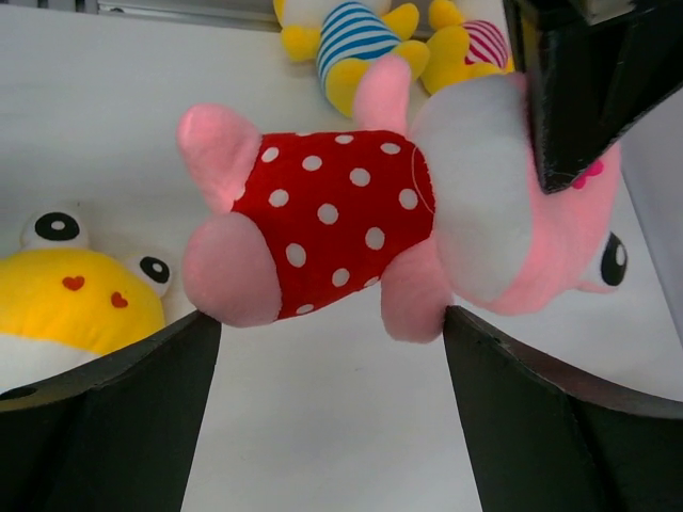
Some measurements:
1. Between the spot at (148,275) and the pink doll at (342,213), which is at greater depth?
Farther: the spot at (148,275)
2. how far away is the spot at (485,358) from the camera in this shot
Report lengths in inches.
Looks like 4.3 inches.
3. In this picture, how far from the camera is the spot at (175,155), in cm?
The camera is 36.5 centimeters from the spot at (175,155).
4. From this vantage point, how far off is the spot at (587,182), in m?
0.176 meters, roughly.
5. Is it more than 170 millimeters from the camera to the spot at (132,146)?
Yes.
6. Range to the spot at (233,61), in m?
It's roughly 0.409 meters from the lens.
